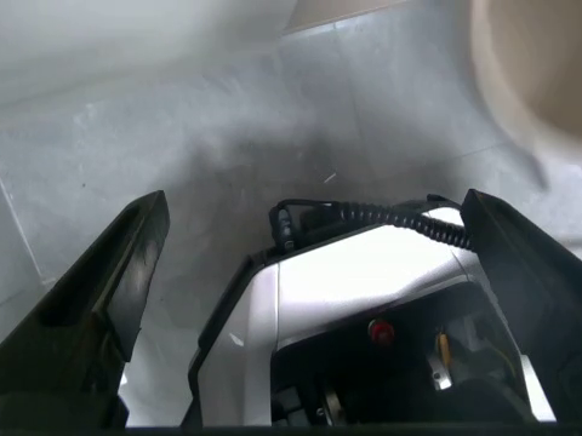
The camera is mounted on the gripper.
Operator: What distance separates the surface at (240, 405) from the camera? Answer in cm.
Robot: In camera coordinates, the surface at (240, 405) has a depth of 44.6 cm.
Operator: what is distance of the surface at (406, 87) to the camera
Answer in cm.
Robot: The estimated depth of the surface at (406, 87) from the camera is 65.5 cm.
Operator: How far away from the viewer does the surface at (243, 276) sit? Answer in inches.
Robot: The camera is separated from the surface at (243, 276) by 17.1 in.
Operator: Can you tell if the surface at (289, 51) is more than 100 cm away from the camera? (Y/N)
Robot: N
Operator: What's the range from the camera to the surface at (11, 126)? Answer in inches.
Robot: The surface at (11, 126) sits 22.1 in from the camera.
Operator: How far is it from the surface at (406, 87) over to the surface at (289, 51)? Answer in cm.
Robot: The actual distance between the surface at (406, 87) and the surface at (289, 51) is close to 20.3 cm.
